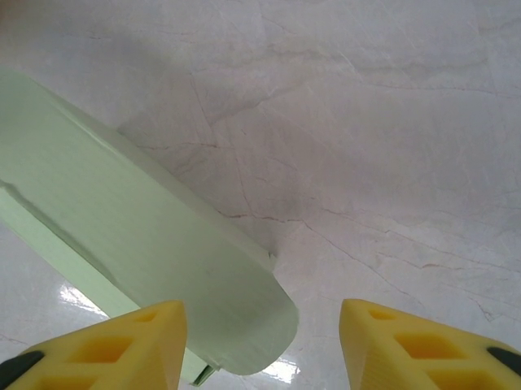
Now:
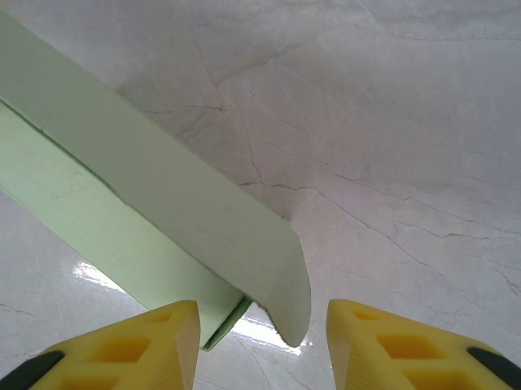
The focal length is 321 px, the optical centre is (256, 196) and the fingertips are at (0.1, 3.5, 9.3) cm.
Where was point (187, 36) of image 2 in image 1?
[185, 80]
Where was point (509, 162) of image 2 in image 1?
[478, 199]
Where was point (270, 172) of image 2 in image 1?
[260, 205]
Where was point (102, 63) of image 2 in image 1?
[105, 102]
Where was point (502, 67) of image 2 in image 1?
[468, 114]
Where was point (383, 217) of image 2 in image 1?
[366, 248]
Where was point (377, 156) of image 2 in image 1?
[359, 191]
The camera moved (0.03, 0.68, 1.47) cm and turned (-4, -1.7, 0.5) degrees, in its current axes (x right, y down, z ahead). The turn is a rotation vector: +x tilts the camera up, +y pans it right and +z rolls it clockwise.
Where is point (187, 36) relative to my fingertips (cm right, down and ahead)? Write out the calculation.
Match in image 1: (185, 80)
Lens distortion: small
Corrected for the turn = (185, 80) rotated by (4, 1.7, -0.5) degrees = (192, 55)
Shift in y = 55 - 36 = 19 px
Pixels from centre = 55 - 196 = -141 px
Depth = (focal length · move down - pixels from centre · move ahead) / shift = (321 · 0.68 - (-141) · 1.47) / 19 = (218.28 - (-207.27)) / 19 = 425.55 / 19 = 22.4 cm
Right of the camera = (x - centre x) · depth / focal length = (187 - 256) · 22.4 / 321 = -4.8 cm
Down from the camera = (y - centre y) · depth / focal length = (36 - 196) · 22.4 / 321 = -11.2 cm
From the fingertips = (right, down, depth) - fingertips = (-4.8, -11.2, 22.4) - (0.1, 3.5, 9.3) = (-4.9, -14.7, 13.1) cm
Between the fingers? no
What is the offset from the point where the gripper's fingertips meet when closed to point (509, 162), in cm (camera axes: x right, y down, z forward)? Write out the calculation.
Match in image 1: (478, 199)
Lens distortion: small
Corrected for the turn = (478, 199) rotated by (4, 1.7, -0.5) degrees = (493, 174)
Shift in x = 493 - 509 = -16 px
Pixels from centre = 493 - 256 = 237 px
Depth = (focal length · move right - pixels from centre · move ahead) / shift = (321 · 0.03 - 237 · 1.47) / (-16) = (9.63 - 348.39) / (-16) = -338.76 / (-16) = 21.2 cm
Right of the camera ≈ 16.9 cm
Down from the camera ≈ -2.2 cm
From the fingertips = (right, down, depth) - fingertips = (16.9, -2.2, 21.2) - (0.1, 3.5, 9.3) = (16.8, -5.7, 11.9) cm
Between the fingers? no
